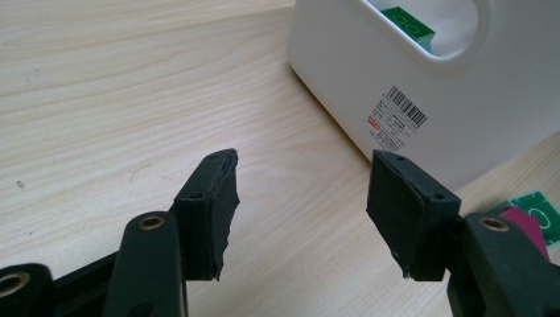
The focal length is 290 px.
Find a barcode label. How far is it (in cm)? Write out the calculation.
Location: (416, 118)
Edge pixels: (390, 91), (422, 123)
Size in the image = √((422 - 390)² + (123 - 91)²) = 45 px
Physical size ≈ 2.3 cm
Depth = focal length · physical size / size in the image = 290 · 2.3 / 45 = 14.8 cm
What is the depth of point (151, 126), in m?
0.18
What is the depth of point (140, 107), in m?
0.19
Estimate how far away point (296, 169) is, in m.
0.18
